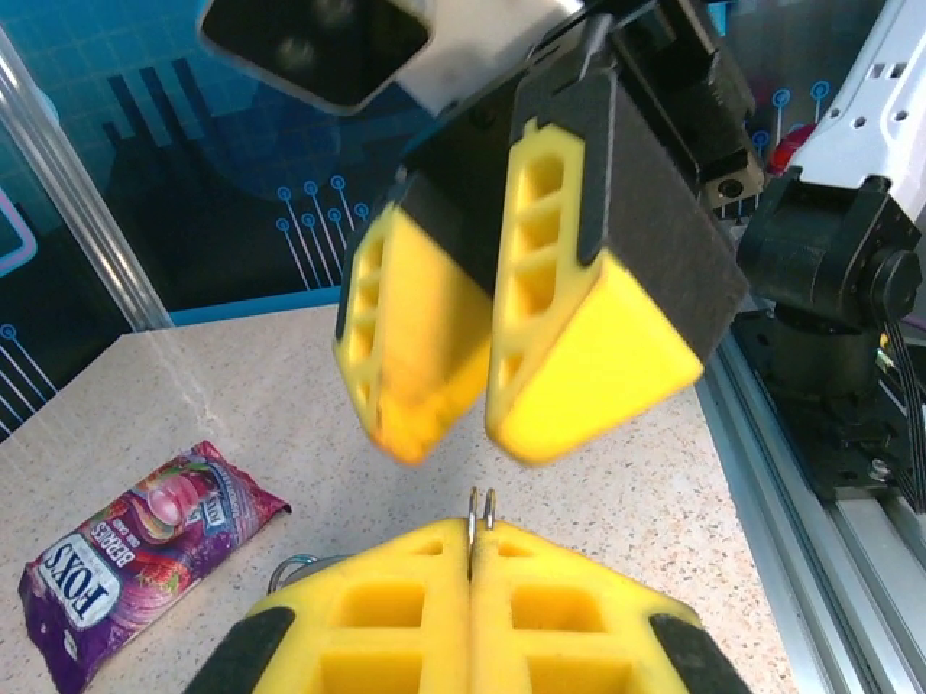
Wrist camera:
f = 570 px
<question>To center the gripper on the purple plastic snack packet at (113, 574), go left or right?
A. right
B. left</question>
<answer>B</answer>
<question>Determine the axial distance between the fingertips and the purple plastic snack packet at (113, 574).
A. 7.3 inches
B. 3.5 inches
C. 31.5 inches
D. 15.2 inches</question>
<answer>A</answer>
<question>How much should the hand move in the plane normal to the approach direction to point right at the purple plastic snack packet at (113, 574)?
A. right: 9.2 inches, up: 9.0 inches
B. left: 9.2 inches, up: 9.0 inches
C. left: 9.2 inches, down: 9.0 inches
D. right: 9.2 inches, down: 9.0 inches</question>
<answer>C</answer>
